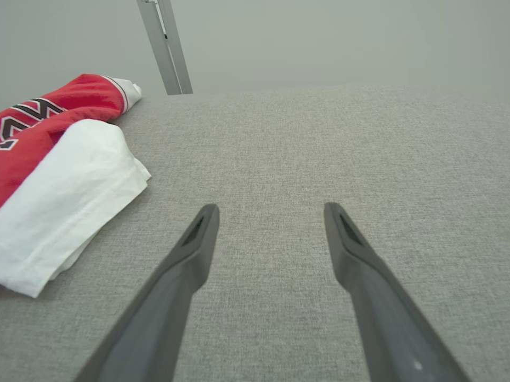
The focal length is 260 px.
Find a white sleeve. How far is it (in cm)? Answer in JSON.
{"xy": [87, 178], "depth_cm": 18.4}
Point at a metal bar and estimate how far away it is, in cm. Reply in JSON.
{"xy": [161, 40], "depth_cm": 64.9}
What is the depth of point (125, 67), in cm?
69.1
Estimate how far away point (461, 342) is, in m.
0.13
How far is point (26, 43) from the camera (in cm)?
64.8
